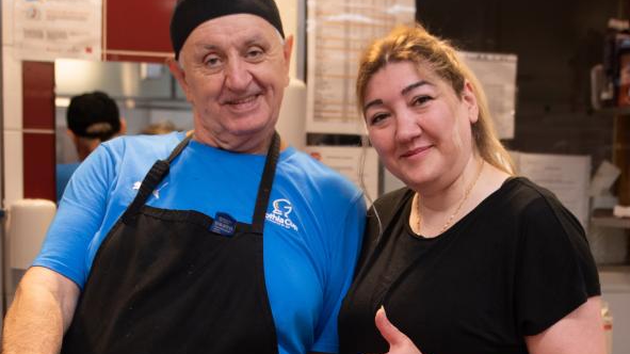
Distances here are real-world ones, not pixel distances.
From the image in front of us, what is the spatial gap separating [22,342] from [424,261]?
0.75 metres

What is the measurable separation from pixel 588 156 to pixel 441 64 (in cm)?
168

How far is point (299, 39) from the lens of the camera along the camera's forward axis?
233 centimetres

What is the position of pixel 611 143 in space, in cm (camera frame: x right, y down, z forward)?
(122, -14, 271)

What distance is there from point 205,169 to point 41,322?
1.43 ft

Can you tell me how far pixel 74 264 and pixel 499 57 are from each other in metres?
1.87

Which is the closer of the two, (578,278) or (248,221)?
(578,278)

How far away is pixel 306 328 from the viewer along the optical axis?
1.32m

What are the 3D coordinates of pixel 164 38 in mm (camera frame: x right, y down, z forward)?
(-511, -469, 2201)

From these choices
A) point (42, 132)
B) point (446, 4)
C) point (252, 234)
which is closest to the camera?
point (252, 234)

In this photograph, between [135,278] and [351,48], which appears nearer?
[135,278]

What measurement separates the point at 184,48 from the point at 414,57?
479 mm

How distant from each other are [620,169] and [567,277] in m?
1.82

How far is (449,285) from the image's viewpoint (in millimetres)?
1181

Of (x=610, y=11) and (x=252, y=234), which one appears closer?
(x=252, y=234)

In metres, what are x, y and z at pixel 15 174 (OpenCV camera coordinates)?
(-0.98, -0.01, 2.11)

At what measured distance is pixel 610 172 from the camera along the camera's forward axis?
266 cm

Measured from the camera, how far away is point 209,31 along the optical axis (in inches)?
51.8

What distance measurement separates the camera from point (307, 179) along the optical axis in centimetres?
142

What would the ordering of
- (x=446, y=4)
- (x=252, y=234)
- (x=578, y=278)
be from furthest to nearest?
1. (x=446, y=4)
2. (x=252, y=234)
3. (x=578, y=278)

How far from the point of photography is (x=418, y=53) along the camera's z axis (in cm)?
124

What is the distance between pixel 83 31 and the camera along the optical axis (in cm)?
214

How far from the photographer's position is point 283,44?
4.64 feet
